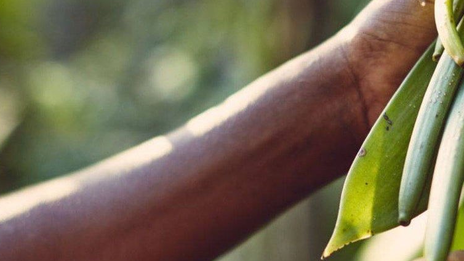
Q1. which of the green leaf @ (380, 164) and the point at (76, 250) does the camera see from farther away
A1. the point at (76, 250)

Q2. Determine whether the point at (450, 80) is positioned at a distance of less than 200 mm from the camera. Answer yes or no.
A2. no

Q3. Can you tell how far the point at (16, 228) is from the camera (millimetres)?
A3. about 605 mm

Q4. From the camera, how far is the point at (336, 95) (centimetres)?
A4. about 59.1 cm

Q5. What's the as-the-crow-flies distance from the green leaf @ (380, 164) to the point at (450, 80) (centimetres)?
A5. about 5.1 cm

